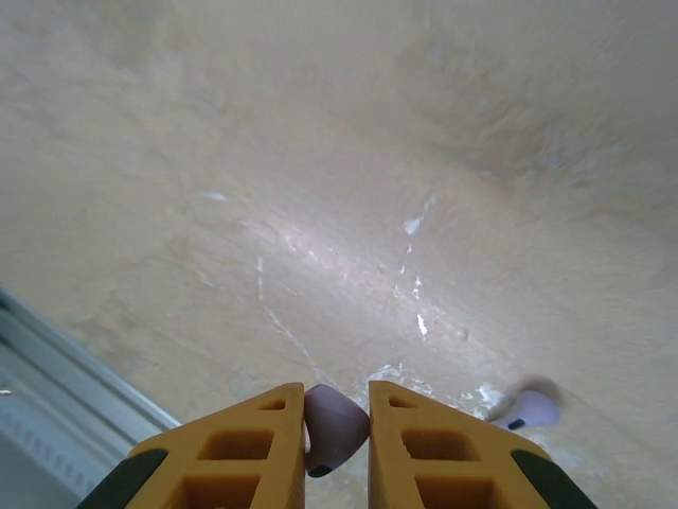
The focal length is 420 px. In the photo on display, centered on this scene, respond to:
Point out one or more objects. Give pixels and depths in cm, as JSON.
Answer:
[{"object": "earbud", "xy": [336, 423], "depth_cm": 8.5}, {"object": "desk", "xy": [319, 212], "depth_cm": 18.6}]

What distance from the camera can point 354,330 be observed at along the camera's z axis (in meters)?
0.20

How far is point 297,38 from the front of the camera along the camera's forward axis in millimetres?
170

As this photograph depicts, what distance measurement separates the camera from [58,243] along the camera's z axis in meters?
0.25

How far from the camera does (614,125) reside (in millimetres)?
140

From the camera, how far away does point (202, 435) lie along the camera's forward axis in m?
0.07

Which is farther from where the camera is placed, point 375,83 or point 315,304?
point 315,304

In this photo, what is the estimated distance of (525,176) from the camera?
15.3cm

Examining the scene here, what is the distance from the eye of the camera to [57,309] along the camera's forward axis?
269 millimetres

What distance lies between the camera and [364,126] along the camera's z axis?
0.17m

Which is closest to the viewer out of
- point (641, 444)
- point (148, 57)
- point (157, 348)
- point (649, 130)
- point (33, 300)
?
point (649, 130)

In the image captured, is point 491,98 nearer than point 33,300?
Yes

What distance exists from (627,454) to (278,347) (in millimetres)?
157

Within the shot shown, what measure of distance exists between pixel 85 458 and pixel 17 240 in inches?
6.44

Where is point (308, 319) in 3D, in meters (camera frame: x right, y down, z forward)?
(-0.013, 0.033, 0.203)

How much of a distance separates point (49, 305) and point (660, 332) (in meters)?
0.33

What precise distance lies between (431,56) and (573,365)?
131 mm

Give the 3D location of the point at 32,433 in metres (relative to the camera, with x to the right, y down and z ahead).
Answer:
(-0.234, 0.139, 0.318)
